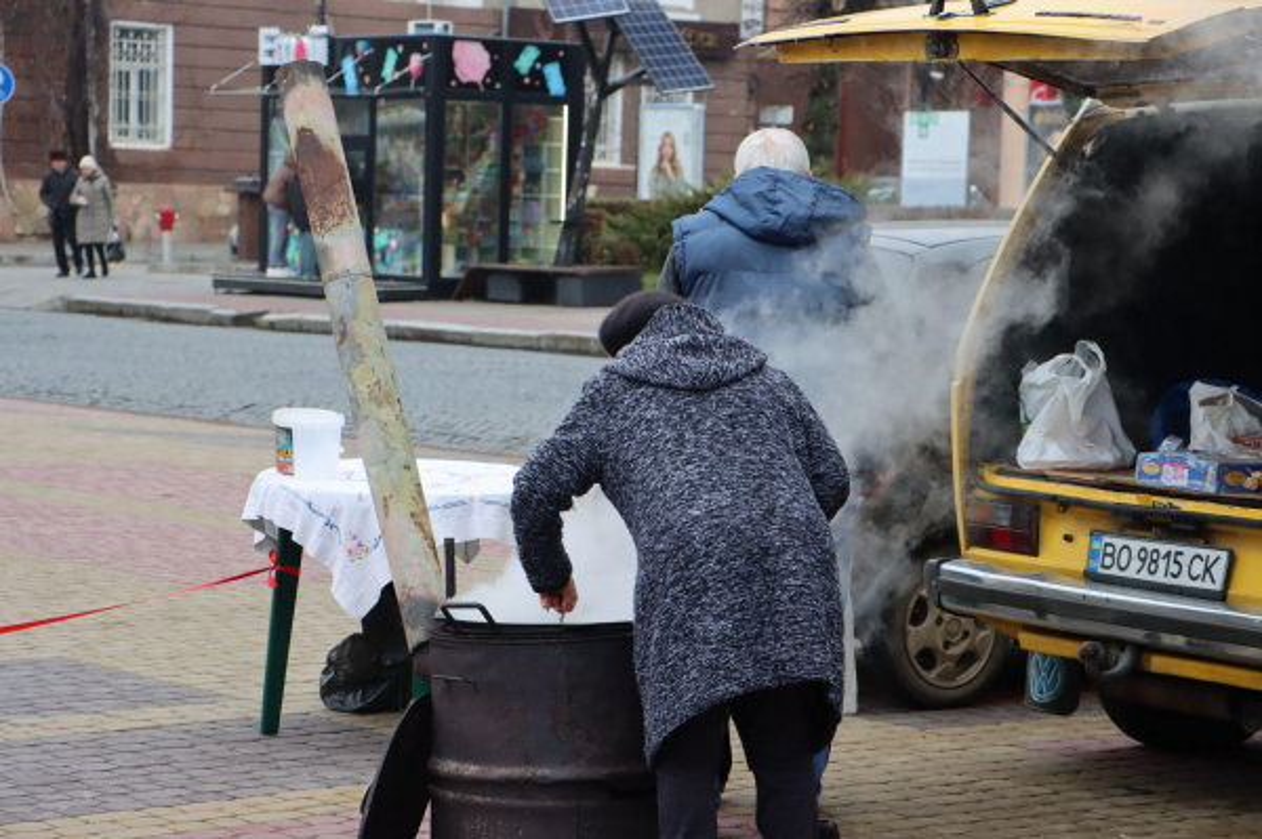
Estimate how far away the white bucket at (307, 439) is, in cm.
1040.3
